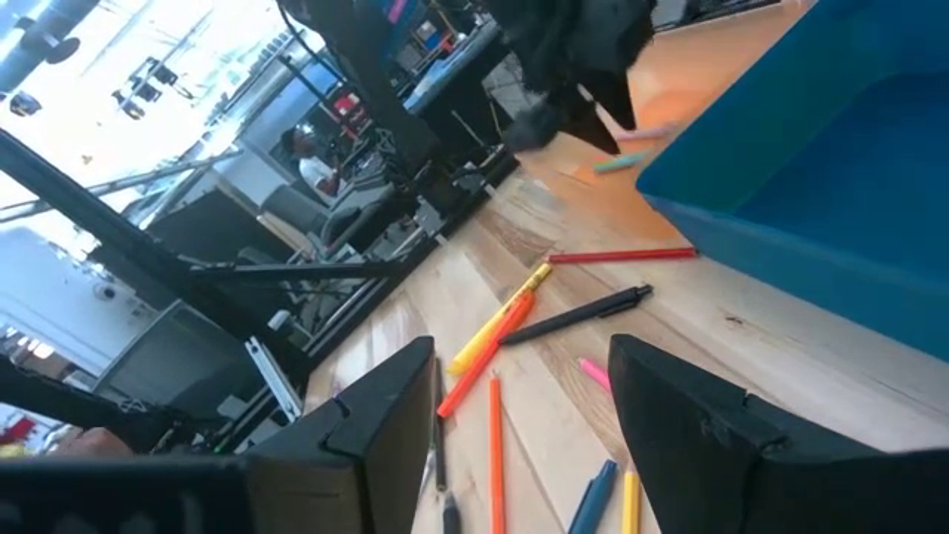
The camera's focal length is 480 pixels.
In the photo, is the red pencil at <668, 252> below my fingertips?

no

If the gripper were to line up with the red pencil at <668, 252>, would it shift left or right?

right

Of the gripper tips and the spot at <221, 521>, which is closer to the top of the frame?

the gripper tips

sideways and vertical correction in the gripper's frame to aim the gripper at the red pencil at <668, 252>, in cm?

right: 12.8 centimeters, then down: 5.6 centimeters

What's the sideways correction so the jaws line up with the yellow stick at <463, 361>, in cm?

left: 2.4 centimeters

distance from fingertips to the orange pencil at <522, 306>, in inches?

13.1 inches

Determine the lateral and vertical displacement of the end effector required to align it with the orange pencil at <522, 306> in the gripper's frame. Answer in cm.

right: 3.0 centimeters, then down: 13.0 centimeters

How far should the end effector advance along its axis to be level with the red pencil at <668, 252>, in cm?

23.7 centimeters

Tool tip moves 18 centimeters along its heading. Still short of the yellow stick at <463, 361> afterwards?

yes

